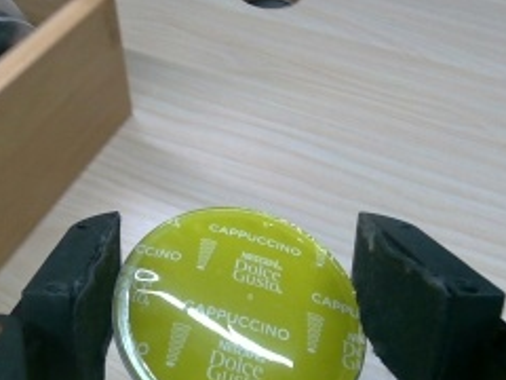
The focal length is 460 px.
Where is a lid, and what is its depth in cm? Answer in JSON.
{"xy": [239, 332], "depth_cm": 9.2}
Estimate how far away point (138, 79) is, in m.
0.29
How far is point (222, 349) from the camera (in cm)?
9.0
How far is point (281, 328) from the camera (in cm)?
9.3
